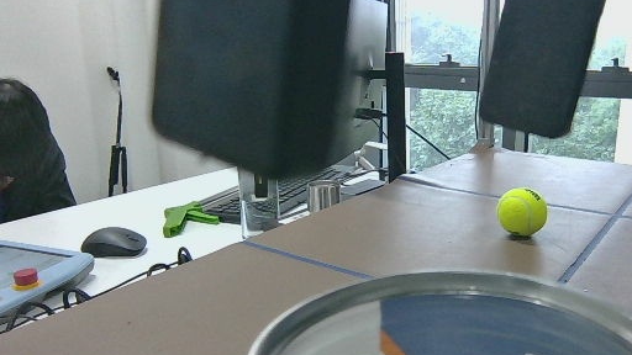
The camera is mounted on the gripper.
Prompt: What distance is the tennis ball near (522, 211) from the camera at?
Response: 76.1 centimetres

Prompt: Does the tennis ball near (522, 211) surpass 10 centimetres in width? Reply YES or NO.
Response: NO

